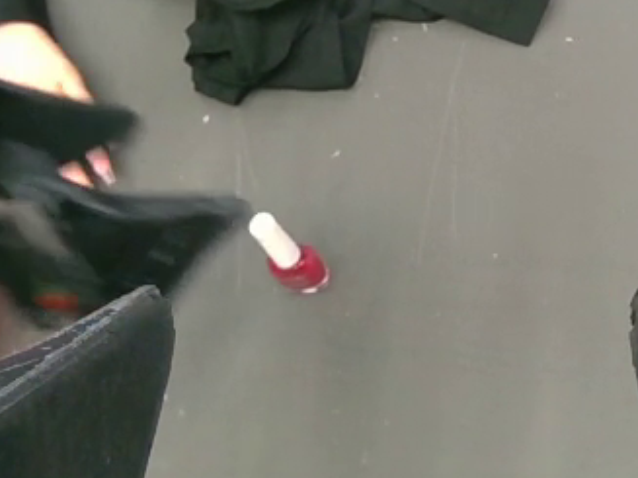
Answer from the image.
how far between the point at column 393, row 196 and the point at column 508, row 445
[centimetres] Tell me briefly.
18.1 centimetres or so.
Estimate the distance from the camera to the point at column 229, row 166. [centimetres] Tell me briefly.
Around 57.2 centimetres.
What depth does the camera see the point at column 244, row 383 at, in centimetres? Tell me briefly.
Depth: 49.6 centimetres.
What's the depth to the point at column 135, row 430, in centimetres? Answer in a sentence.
It's 13.7 centimetres away.
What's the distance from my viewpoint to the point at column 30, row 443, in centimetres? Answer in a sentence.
The depth is 10.2 centimetres.
